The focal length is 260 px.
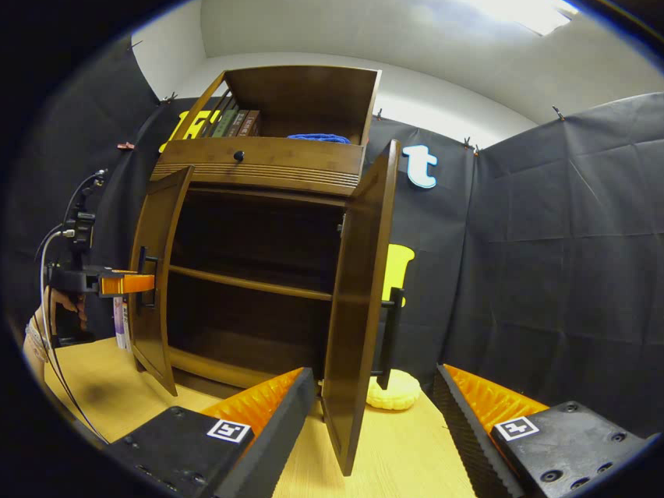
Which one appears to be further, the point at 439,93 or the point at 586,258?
the point at 439,93

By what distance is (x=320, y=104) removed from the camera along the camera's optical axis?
85.2 centimetres

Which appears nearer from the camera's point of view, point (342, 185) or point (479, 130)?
point (342, 185)

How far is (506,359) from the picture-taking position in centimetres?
69.4

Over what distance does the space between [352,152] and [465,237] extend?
0.881 m

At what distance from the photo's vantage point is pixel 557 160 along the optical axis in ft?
2.030

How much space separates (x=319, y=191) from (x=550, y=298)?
0.827m

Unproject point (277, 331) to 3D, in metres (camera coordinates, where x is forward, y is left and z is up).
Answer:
(0.828, 0.199, -0.326)

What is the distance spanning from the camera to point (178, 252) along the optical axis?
0.705 meters

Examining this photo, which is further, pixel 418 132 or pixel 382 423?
pixel 418 132

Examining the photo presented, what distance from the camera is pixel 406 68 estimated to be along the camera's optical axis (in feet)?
5.240

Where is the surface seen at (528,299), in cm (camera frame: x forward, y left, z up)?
(68.8, -70.5, -20.8)

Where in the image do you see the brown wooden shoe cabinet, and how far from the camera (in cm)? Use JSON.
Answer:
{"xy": [261, 162], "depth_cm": 53.9}

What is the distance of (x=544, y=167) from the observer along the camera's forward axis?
690 mm

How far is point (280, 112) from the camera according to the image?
925 mm

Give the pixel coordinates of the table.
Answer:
[409,462]

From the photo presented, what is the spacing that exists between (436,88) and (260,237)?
1.909m

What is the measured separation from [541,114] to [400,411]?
9.816ft

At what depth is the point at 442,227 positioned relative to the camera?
3.736 feet
